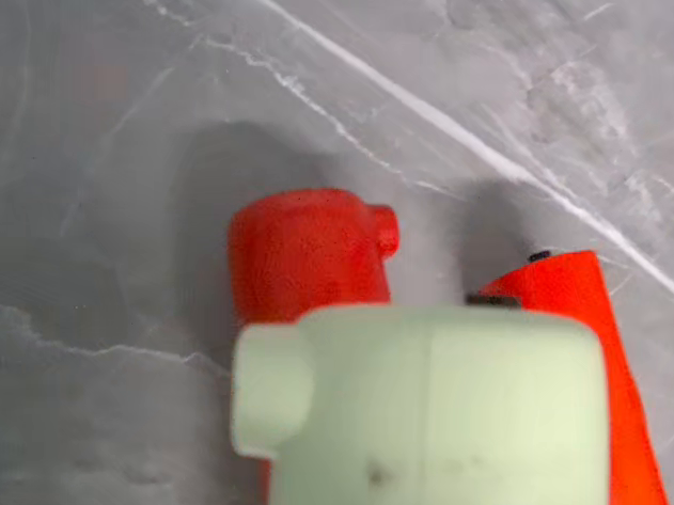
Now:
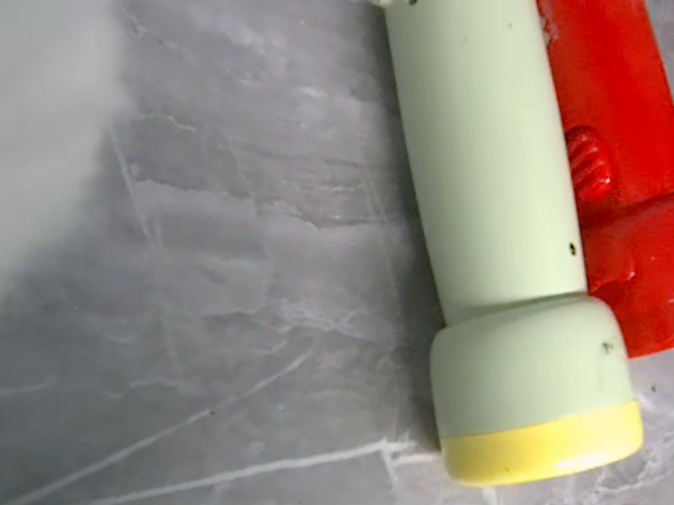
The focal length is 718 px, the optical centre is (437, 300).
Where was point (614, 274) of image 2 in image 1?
out of view
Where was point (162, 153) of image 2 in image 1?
out of view
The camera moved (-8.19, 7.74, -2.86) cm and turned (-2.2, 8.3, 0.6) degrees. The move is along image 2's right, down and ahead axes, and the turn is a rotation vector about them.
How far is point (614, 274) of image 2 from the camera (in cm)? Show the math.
In image 1: out of view, so can't triangulate
Depth by eye ≈ 16.9 cm
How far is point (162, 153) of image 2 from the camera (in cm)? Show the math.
In image 1: out of view, so can't triangulate
Depth by eye ≈ 15.1 cm
